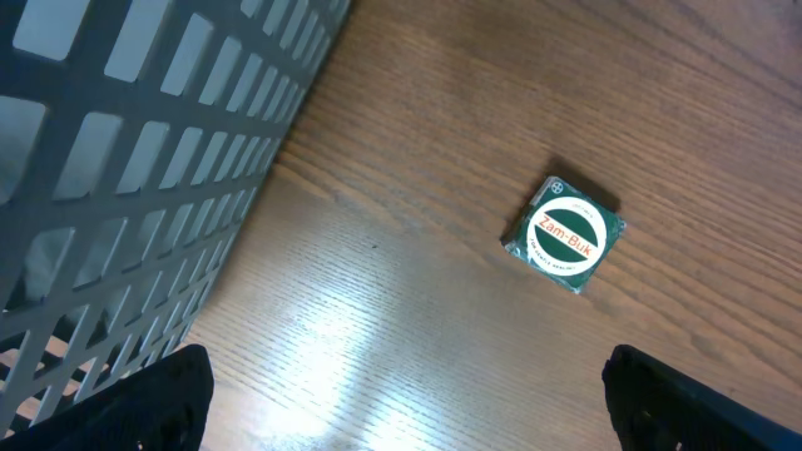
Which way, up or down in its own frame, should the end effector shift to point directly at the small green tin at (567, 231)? Down
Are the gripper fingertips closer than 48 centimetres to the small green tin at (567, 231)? Yes
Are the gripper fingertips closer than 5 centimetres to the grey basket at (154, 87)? No
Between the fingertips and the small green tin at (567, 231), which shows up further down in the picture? The fingertips
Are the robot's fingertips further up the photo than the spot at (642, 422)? Yes
